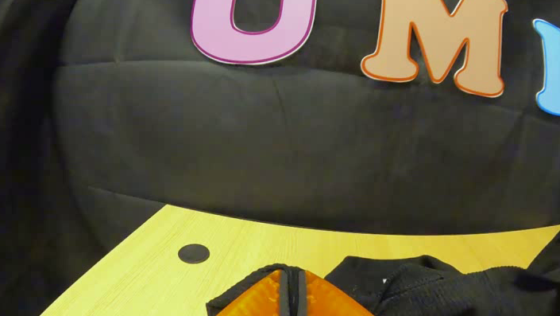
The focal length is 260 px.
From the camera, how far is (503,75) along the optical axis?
13.73 inches

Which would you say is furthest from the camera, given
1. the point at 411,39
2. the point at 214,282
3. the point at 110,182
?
the point at 110,182

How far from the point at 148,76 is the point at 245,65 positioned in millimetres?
214

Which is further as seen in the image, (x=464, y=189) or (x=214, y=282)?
(x=464, y=189)

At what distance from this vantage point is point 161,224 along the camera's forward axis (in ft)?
1.342

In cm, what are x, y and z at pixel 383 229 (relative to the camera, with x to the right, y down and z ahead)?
(21.2, 17.1, 47.2)

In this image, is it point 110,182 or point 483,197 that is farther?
point 110,182

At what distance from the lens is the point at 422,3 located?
12.90 inches

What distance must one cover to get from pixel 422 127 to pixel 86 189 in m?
0.809

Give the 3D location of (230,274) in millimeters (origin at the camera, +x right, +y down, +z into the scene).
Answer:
(-71, 184, 313)

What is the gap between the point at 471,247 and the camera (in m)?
0.393

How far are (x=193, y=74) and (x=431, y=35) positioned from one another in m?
0.459

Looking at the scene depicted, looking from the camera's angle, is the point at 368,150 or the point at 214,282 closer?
the point at 214,282

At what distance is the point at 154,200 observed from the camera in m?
0.522

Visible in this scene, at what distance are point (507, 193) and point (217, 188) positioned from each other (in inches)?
27.00

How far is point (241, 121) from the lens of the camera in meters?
0.455

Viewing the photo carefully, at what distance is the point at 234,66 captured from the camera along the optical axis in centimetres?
43.0

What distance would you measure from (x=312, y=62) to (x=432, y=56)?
22.4 cm

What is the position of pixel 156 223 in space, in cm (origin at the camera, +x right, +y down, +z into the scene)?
(-23.0, 13.7, 41.4)

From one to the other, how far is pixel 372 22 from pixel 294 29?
143mm

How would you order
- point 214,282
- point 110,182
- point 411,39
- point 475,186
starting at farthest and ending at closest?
point 110,182 > point 475,186 > point 411,39 > point 214,282

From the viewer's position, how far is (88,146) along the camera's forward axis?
1.616ft

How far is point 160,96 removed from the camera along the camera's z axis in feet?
1.502
